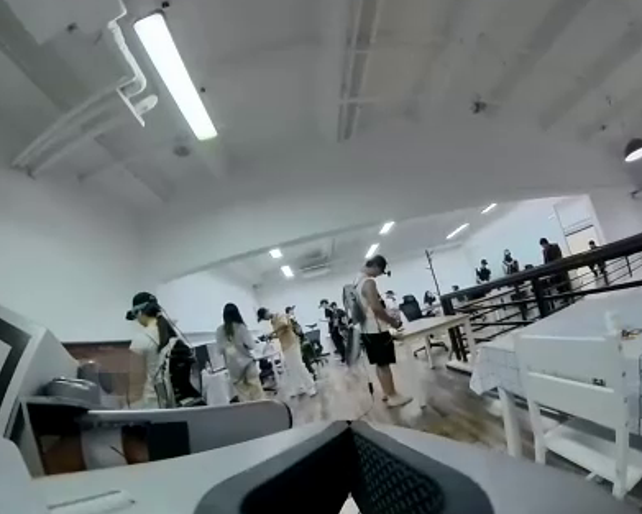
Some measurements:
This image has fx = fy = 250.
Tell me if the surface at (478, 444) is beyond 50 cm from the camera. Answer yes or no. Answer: Yes
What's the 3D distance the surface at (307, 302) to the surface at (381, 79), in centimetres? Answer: approx 398.7 cm
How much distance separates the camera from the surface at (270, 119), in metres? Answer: 2.663 m from the camera.
